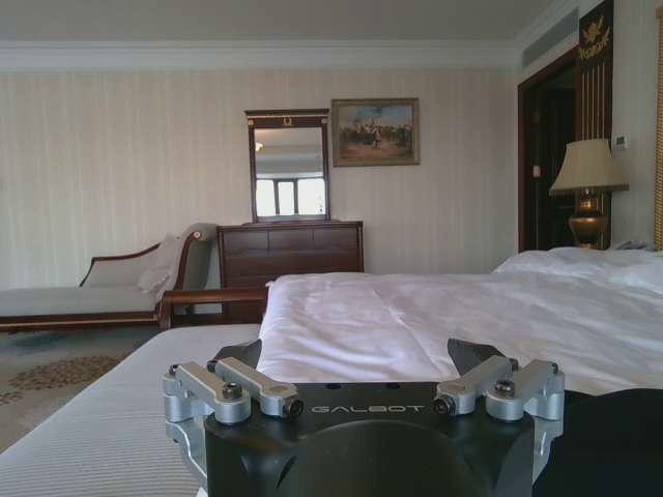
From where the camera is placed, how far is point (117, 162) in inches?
141.57

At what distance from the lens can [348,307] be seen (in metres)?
1.091

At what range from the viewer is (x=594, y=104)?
9.173 ft

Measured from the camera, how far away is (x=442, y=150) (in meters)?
3.798

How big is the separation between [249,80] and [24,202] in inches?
88.69

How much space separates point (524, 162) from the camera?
3728 mm

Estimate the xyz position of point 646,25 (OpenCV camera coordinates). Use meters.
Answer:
(1.829, -1.341, 2.380)

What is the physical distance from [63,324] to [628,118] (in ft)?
13.370

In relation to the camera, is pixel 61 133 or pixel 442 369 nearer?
pixel 442 369

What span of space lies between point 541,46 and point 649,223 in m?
1.854

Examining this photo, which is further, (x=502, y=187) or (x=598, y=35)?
(x=502, y=187)

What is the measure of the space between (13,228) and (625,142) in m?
4.788

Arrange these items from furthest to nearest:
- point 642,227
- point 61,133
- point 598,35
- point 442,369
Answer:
point 61,133 > point 598,35 > point 642,227 > point 442,369

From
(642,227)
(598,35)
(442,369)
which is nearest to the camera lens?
(442,369)

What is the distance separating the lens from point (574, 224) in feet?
8.591

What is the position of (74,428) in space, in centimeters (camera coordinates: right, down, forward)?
(-53.1, 35.5, 82.8)

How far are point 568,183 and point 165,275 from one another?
2.850 m

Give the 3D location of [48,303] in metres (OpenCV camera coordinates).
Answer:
(-2.072, 0.358, 2.939)

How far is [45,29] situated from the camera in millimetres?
3189

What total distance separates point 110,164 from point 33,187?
69.5 centimetres

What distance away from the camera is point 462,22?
335.3 centimetres

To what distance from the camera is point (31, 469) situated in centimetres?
68.2

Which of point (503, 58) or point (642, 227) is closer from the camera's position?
point (642, 227)
